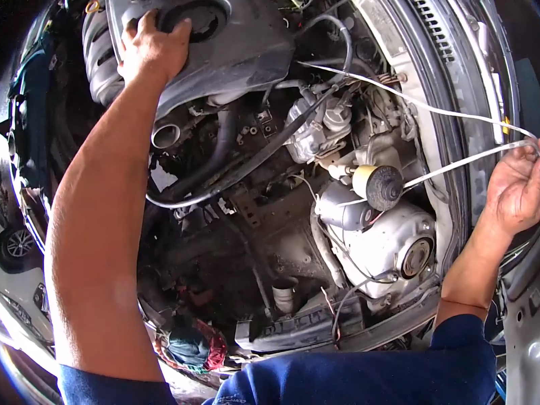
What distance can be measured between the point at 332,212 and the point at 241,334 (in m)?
0.320

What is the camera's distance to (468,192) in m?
0.179

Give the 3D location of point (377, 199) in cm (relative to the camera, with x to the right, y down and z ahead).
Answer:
(12.5, -0.4, 22.0)

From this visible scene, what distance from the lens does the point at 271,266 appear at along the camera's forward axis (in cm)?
50.2

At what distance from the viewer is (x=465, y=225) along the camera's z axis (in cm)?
19.7

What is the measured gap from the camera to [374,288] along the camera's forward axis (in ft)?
1.095

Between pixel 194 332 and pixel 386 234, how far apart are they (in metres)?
0.447

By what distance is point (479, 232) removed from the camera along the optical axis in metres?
0.169

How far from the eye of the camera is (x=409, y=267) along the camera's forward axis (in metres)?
0.311

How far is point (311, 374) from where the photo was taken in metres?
0.232

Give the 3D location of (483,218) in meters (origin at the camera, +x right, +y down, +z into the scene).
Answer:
(0.275, 0.017, 0.160)

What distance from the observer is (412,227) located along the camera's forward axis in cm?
30.6

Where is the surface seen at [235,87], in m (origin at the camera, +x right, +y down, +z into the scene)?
(-0.062, -0.193, 0.310)

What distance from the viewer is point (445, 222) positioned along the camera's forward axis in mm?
285
